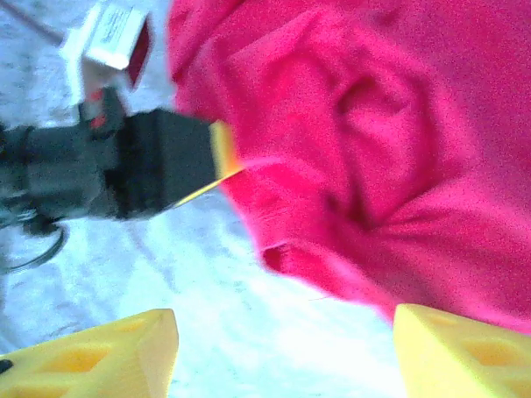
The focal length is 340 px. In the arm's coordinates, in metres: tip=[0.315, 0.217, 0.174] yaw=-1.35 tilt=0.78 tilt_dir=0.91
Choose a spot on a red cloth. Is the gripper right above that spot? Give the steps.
Red cloth: pixel (378, 208)
Spot straight below the gripper: (411, 270)
Offset right in the image ≈ -0.004 m
Offset up in the image ≈ 0.038 m
Image right, in the arm's axes = (cos(yaw), sin(yaw)) = (cos(-1.35), sin(-1.35)) = (0.219, -0.976)
Image up, in the arm's axes = (-sin(yaw), cos(yaw)) = (0.976, 0.219)
Move = offset right × image right + offset up × image up = -0.004 × (0.219, -0.976) + 0.038 × (0.976, 0.219) = (0.036, 0.012) m
Target = tip + move = (0.315, 0.217) + (0.036, 0.012) = (0.351, 0.229) m
Length of the move = √(0.036² + 0.012²) = 0.038 m
Lined up (within 0.02 m)? 0.038 ≥ 0.02, so no
